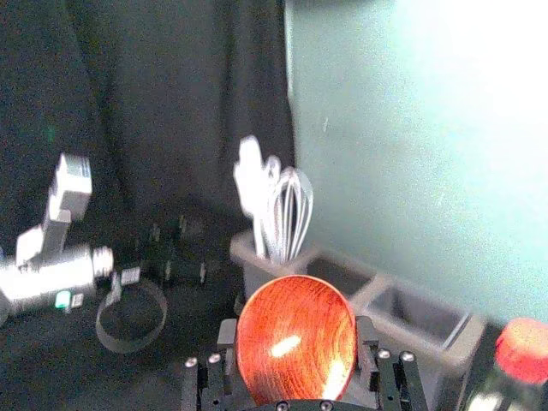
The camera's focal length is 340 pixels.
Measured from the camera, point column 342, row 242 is 985 millimeters away.
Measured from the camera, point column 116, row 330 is 467 millimeters away.
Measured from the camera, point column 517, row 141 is 615 millimeters away.
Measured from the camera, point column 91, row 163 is 736 millimeters away.
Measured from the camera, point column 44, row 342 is 451 millimeters away.
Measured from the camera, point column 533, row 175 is 615 millimeters away.
